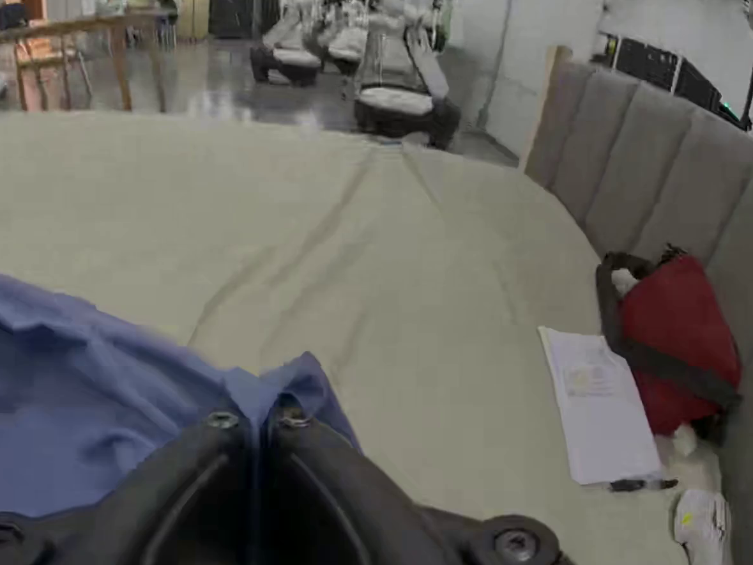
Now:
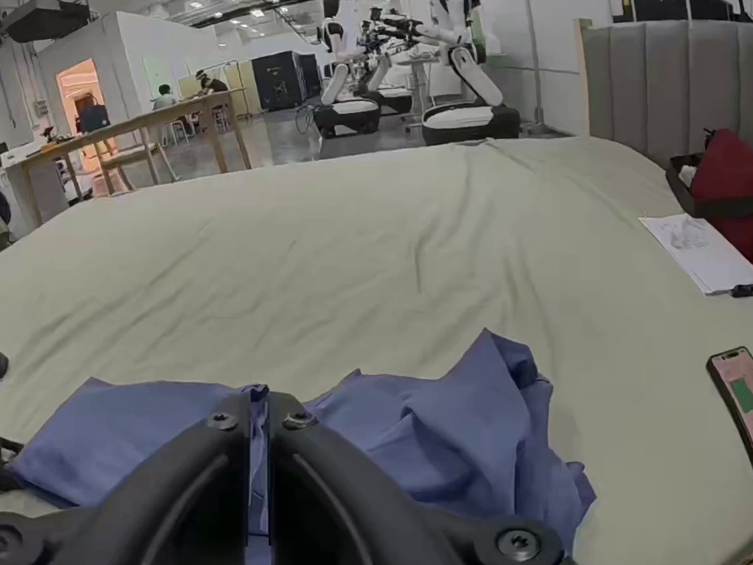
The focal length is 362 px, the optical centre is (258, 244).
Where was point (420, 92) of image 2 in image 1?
[369, 60]
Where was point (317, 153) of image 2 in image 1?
[249, 94]
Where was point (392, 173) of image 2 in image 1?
[265, 161]
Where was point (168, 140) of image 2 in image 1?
[102, 48]
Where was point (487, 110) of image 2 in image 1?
[428, 99]
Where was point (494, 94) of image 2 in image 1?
[440, 86]
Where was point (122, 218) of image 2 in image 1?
out of view
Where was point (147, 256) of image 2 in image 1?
out of view
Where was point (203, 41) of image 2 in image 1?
out of view
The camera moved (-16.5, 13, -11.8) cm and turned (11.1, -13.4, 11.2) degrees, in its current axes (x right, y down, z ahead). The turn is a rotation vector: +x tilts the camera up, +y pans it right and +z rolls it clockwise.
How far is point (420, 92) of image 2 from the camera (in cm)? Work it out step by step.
Same point in image 1: (369, 60)
Lens distortion: too large to triangulate
Estimated depth ≈ 374.5 cm
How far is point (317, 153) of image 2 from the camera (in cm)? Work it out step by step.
Same point in image 1: (249, 94)
Lens distortion: too large to triangulate
Estimated depth ≈ 343.8 cm
